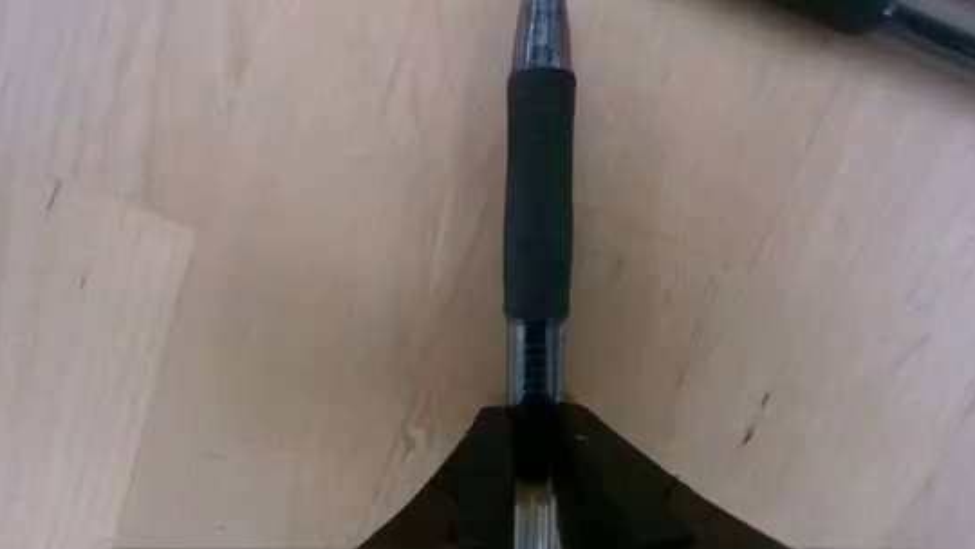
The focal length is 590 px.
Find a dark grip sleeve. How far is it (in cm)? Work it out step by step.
Position in the image: (540, 89)
Edges: (536, 319), (541, 70)
Apparent size = √((541 - 536)² + (319 - 70)²) = 249 px
True size ≈ 3.5 cm
Depth = focal length × true size / apparent size = 590 × 3.5 / 249 = 8.3 cm
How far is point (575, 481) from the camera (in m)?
0.074
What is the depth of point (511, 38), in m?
0.082
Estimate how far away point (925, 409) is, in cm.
9.6
